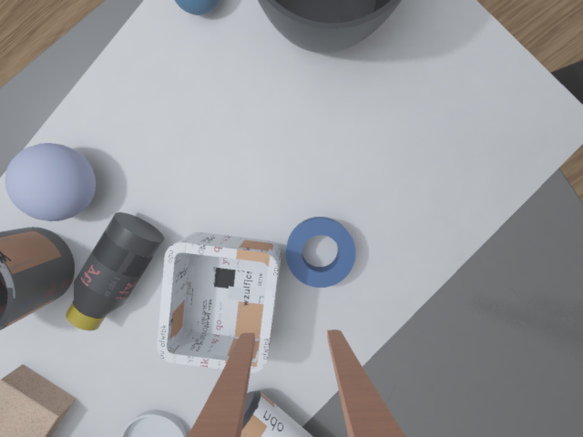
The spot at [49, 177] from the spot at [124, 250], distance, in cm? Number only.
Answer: 7.6
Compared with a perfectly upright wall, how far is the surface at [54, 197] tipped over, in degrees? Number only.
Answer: 53
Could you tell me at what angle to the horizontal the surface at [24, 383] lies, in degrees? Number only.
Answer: 90
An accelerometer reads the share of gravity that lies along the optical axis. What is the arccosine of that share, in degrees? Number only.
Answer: 7
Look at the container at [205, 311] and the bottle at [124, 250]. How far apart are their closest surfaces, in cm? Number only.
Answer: 1.3
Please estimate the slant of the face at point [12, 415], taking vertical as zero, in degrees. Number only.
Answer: 90
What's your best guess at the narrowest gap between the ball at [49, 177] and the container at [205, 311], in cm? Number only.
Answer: 8.0
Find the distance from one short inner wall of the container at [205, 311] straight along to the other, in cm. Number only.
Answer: 8.2
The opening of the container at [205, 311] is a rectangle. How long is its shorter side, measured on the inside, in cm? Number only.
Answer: 7.2
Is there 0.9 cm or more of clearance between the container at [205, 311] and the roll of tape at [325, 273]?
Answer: no
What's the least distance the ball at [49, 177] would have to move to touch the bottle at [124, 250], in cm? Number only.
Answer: 2.3
